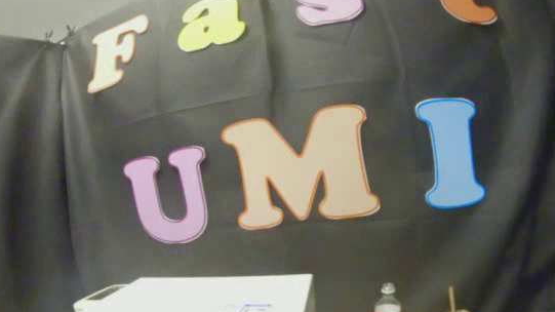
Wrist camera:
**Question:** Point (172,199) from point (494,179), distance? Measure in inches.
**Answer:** 34.2 inches

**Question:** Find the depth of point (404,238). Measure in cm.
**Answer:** 74.6 centimetres

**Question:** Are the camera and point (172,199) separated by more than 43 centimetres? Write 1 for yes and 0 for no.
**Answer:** 1

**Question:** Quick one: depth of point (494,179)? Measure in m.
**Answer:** 0.698 metres

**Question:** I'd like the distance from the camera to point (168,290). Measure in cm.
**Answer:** 57.0 centimetres

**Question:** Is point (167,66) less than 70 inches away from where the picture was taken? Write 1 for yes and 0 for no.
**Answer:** 1

